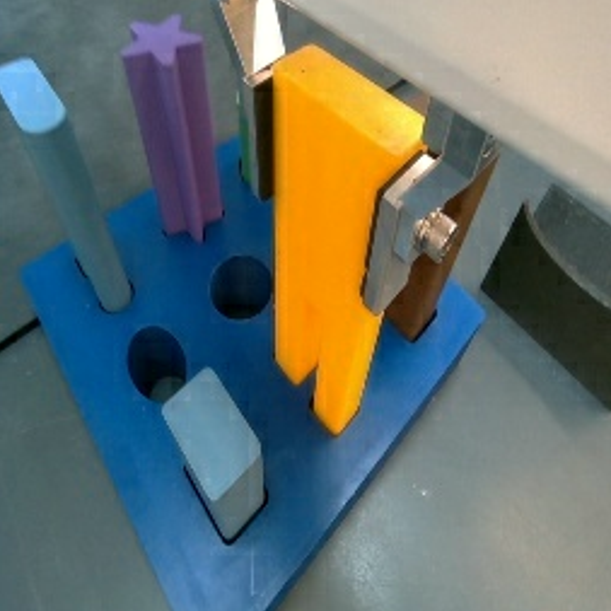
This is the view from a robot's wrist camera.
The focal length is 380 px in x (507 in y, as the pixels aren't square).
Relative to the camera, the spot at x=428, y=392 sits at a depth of 23.3 cm.
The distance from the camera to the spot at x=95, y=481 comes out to 24.3 cm.
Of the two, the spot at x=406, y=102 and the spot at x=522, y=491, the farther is the spot at x=406, y=102.
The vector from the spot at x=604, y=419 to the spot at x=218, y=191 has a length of 31.7 cm.
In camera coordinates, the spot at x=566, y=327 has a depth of 29.1 cm.
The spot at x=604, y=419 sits 28.8 cm from the camera.
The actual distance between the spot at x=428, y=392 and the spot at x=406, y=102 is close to 33.4 cm.
